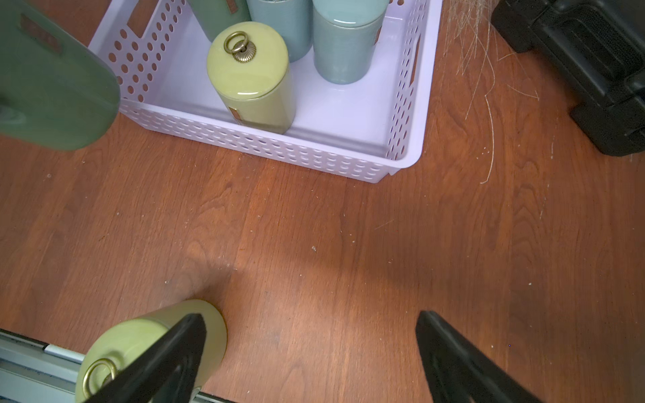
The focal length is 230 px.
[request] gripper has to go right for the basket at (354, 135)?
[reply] Yes
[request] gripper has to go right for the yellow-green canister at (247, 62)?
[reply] No
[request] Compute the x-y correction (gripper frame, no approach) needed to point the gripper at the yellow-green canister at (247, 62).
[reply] Left 6.0 cm, up 9.9 cm
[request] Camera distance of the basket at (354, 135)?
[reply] Approx. 28.6 cm
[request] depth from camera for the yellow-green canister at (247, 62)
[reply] Approx. 20.4 cm
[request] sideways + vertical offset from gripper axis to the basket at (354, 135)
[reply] Right 5.2 cm, up 2.7 cm
